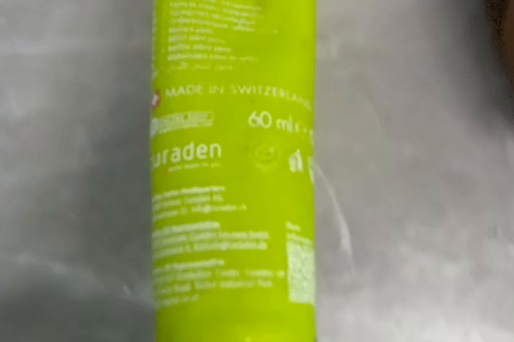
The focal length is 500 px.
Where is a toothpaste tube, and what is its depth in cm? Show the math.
Location: (231, 81)
Edges: (151, 178), (313, 175)
Apparent size = sqrt((313 - 151)^2 + (178 - 175)^2) = 162 px
Actual size: about 3.2 cm
Depth = focal length * actual size / apparent size = 500 * 3.2 / 162 = 9.9 cm
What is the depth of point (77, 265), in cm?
14.6
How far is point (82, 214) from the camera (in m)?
0.15
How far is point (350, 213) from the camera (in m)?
0.16
